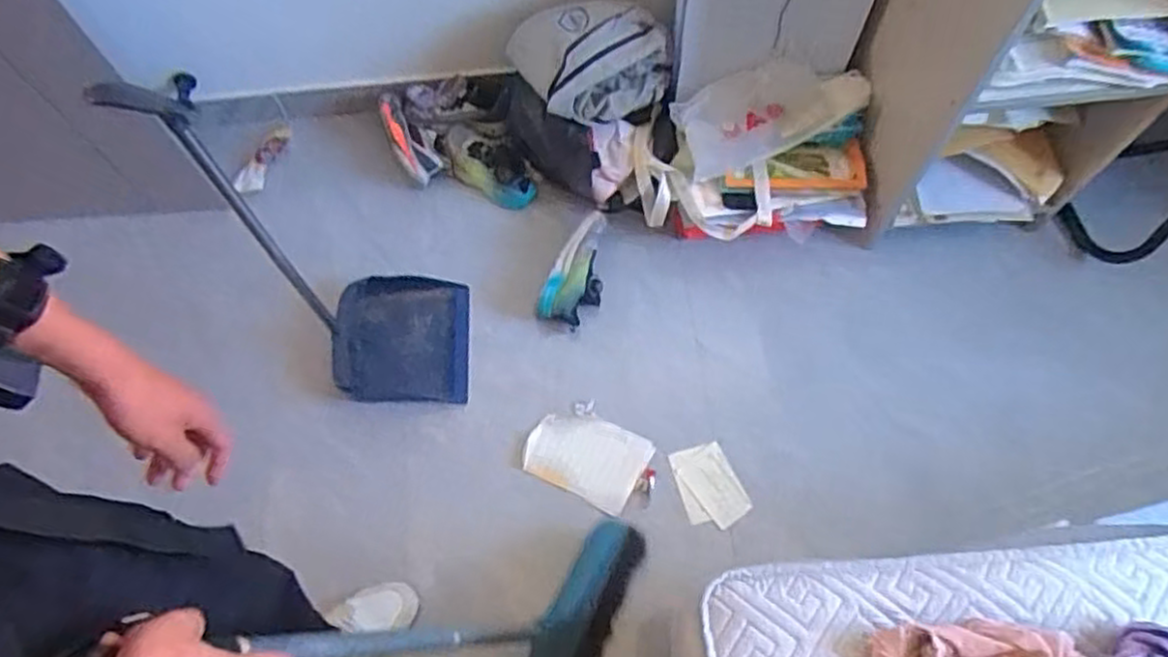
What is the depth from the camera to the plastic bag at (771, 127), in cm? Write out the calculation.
Edges: (688, 151), (866, 79)
Physical span across the view ~ 35.5 cm
Apparent span = sqrt((866 - 688)**2 + (151 - 79)**2) = 192 px
Focal length ~ 740 px
Depth = focal length * physical span / apparent span = 740 * 35.5 / 192 = 136.8 cm
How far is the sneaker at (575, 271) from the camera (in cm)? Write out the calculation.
Edges: (600, 211), (554, 322)
Physical span across the view ~ 22.7 cm
Apparent span = sqrt((600 - 554)**2 + (322 - 211)**2) = 120 px
Depth = focal length * physical span / apparent span = 740 * 22.7 / 120 = 140.0 cm
